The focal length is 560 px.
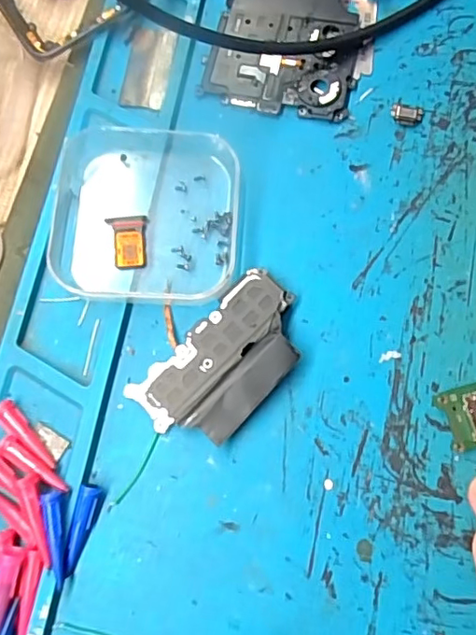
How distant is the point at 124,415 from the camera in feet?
0.662

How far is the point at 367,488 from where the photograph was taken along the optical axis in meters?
0.185

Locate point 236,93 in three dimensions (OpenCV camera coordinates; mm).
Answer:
(1, -91, 219)

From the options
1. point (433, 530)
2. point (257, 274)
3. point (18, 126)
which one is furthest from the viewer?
point (18, 126)

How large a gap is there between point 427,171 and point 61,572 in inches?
7.26

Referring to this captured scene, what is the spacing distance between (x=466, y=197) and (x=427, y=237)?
0.072 feet

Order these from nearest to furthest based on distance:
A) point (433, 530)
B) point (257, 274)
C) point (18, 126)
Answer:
point (433, 530), point (257, 274), point (18, 126)

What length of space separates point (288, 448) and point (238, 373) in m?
0.030

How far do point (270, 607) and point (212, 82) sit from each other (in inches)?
7.41

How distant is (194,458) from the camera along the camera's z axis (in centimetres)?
19.5

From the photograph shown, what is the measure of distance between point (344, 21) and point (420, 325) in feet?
0.427

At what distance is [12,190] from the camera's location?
233 mm

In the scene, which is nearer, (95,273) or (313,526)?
(313,526)

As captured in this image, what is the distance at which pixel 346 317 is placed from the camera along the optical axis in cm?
19.8

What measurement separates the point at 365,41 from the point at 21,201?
152mm

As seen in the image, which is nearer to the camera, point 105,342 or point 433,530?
point 433,530

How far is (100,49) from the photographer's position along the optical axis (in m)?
0.230

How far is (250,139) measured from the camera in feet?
0.713

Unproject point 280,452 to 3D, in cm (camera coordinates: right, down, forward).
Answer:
(1.6, 4.3, 19.2)

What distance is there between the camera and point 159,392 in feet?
0.643

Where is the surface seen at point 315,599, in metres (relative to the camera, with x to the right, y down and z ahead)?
(0.026, 0.085, 0.181)

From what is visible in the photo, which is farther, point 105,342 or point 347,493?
point 105,342

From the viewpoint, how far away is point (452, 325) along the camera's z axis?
0.192 m
